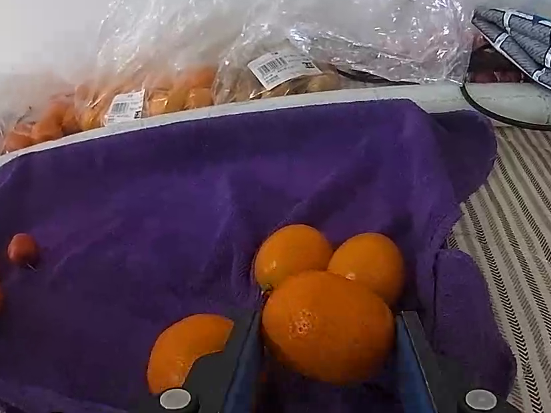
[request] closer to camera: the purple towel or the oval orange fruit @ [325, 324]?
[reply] The oval orange fruit.
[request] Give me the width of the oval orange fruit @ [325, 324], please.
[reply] 3.8 centimetres.
